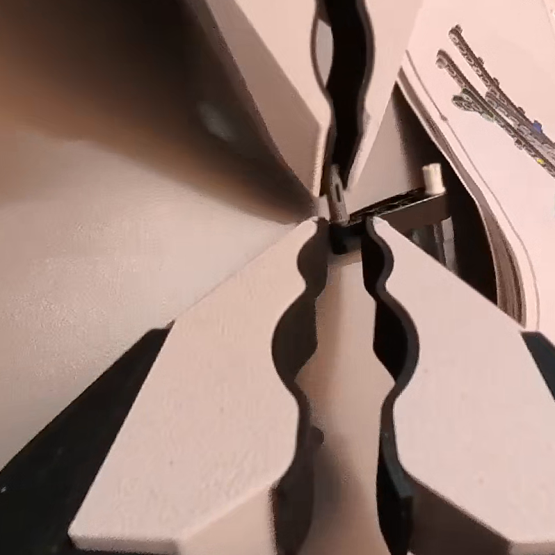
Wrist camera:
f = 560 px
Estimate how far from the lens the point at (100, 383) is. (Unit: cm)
approx. 8.8cm

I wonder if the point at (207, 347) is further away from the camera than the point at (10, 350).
no

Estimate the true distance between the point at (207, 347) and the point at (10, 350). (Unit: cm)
approx. 5.4cm

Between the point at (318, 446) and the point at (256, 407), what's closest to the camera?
the point at (256, 407)

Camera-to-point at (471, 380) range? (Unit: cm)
approx. 8.2cm

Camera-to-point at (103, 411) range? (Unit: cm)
approx. 8.3cm

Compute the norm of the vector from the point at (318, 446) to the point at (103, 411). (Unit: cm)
approx. 7.3cm

